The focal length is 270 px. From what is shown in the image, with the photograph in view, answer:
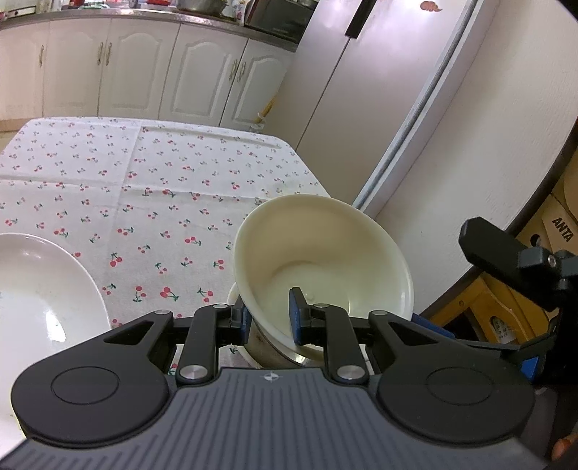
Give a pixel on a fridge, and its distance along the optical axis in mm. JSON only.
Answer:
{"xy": [347, 90], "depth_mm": 703}

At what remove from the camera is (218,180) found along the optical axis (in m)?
0.350

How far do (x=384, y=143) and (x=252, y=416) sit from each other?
2.057 ft

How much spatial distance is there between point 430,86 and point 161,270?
42.7cm

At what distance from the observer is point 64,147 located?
27.4 cm

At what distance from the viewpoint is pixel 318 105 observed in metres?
0.836

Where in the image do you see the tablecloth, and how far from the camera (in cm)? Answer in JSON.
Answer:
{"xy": [145, 174], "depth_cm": 30.2}

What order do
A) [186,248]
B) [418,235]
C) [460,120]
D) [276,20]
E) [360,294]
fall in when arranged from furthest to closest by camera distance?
1. [276,20]
2. [418,235]
3. [460,120]
4. [186,248]
5. [360,294]

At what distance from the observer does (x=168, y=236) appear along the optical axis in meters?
0.248

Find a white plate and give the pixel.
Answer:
[40, 289]

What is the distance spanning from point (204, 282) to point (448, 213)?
1.162 ft

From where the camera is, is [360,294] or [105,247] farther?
[105,247]

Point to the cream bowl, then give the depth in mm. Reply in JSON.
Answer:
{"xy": [325, 260], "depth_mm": 176}

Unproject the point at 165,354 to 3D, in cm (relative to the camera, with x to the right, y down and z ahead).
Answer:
(-3.7, 3.9, 7.6)

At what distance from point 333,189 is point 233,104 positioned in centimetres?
95.2

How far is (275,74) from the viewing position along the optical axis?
1.329 m

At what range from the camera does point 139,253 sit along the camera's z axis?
220 mm

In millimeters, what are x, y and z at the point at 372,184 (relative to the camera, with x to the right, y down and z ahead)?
(154, -82, 438)

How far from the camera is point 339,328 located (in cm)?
8.5

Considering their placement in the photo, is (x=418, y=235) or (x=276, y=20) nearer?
(x=418, y=235)

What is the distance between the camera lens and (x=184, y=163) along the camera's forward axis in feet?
1.149
